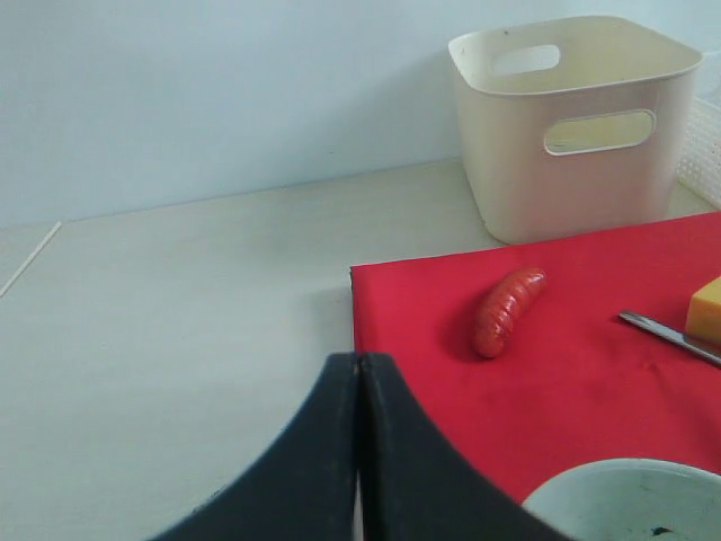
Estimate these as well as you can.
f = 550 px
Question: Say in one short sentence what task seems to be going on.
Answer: The robot may be about to pick up or move food items on the table, though the exact task isn't clear.

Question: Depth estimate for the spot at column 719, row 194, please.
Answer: 21 inches

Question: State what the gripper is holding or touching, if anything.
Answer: Nothing that can be seen

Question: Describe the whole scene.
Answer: A pale table against a light wall is partly covered by a red cloth, on which lie a reddish sausage, a metal utensil and a yellow-orange block at the right edge. A cream bin with handle holes stands at the back, with part of a white mesh container beside it. A pale bowl and the dark gripper are in the foreground.

